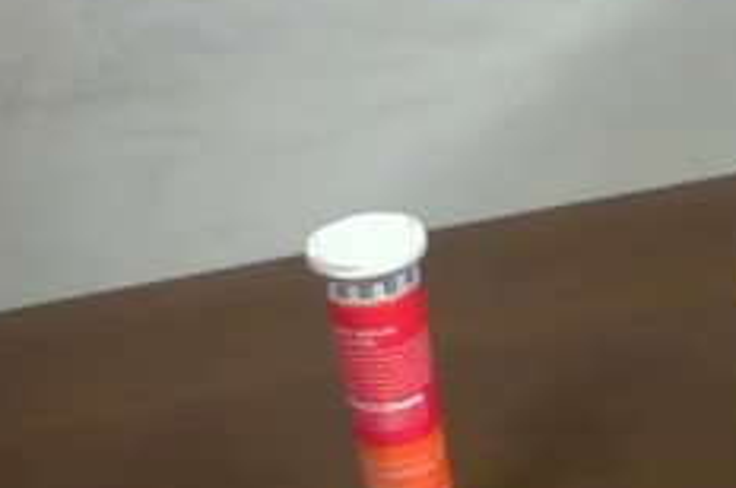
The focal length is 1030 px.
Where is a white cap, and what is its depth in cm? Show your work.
Location: (369, 245)
Endpoints: (310, 256), (425, 236)
Apparent span = sqrt((425 - 310)^2 + (256 - 236)^2) = 117 px
Real span: about 3.3 cm
Depth = focal length * real span / apparent span = 1030 * 3.3 / 117 = 29.1 cm
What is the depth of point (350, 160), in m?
0.616
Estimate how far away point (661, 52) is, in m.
0.612
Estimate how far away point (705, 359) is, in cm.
46.6
